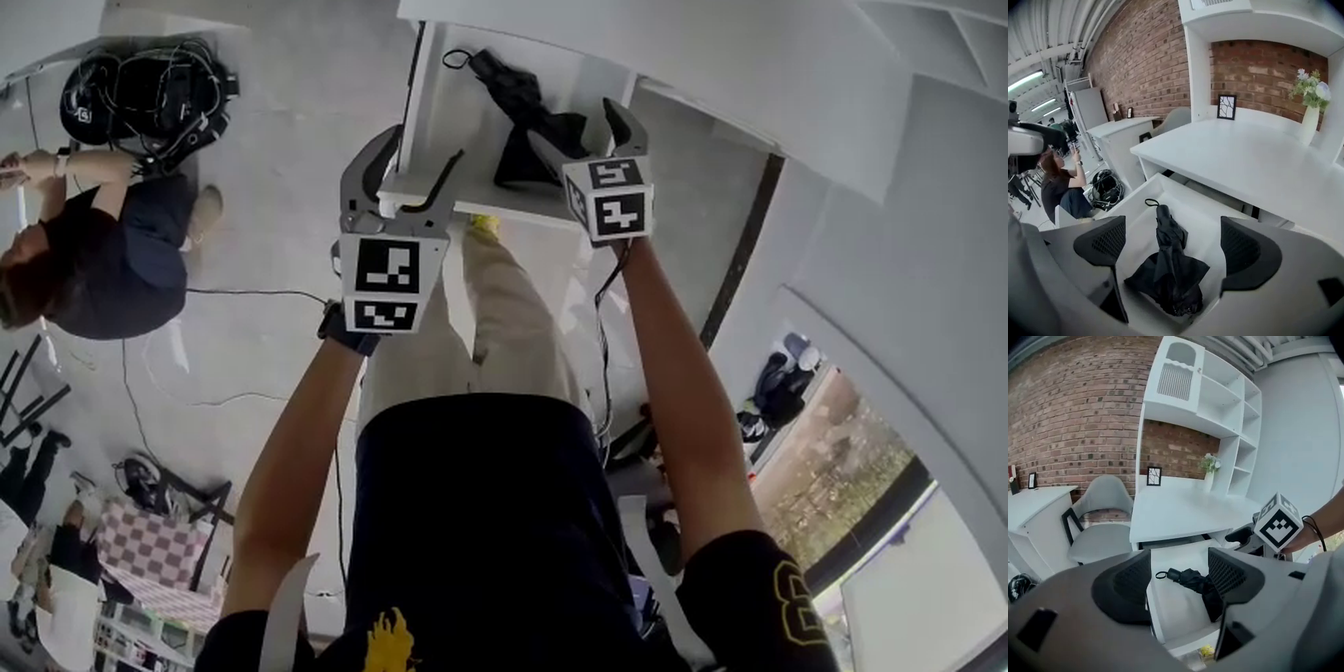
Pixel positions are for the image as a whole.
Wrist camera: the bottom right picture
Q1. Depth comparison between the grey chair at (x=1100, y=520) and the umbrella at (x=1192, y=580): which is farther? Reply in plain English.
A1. The grey chair is the farther one.

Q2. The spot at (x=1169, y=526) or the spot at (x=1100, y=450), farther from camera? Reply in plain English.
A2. The spot at (x=1100, y=450).

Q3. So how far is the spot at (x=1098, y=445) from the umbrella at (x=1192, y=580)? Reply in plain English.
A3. 0.993m

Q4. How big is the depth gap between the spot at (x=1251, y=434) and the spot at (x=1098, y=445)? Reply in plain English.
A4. 0.120m behind.

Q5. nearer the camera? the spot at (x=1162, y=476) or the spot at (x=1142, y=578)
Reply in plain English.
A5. The spot at (x=1142, y=578).

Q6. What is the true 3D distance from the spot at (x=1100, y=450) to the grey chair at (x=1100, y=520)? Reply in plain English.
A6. I get 0.627m.

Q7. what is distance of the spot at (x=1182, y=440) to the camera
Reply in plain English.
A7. 0.763m, roughly.

